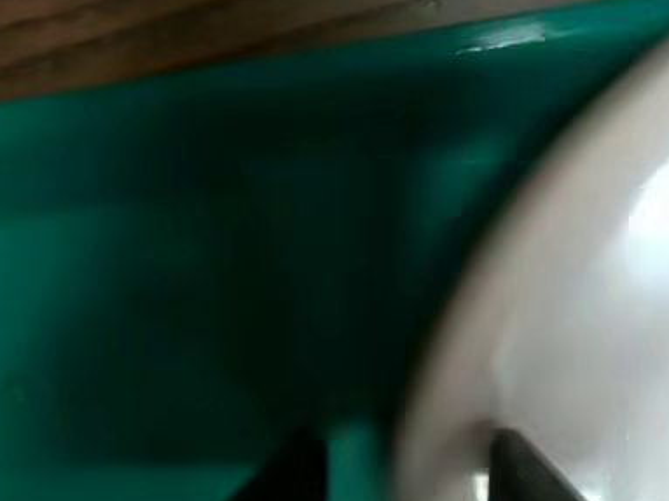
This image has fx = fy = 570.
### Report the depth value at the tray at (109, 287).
Approximately 3.7 inches.

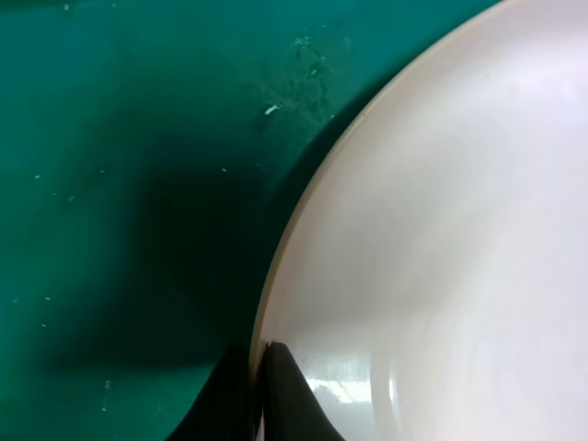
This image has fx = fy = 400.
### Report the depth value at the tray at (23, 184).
Approximately 3.4 inches.

